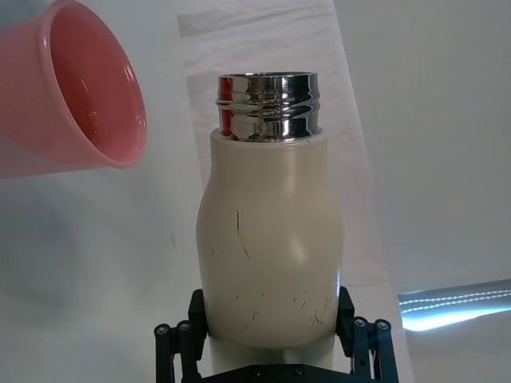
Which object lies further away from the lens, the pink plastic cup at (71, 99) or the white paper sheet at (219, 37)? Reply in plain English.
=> When the pink plastic cup at (71, 99) and the white paper sheet at (219, 37) are compared by camera distance, the farther is the white paper sheet.
